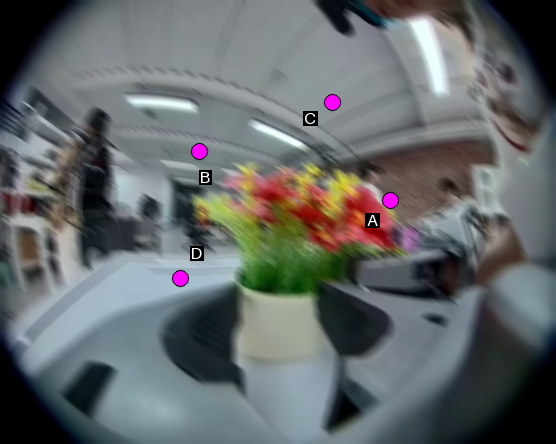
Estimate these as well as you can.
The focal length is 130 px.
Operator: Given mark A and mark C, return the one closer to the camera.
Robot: mark C
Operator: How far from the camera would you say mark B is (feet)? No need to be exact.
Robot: around 13 ft
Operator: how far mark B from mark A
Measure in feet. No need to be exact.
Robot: around 18 ft
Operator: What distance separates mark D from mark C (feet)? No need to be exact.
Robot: around 9 ft
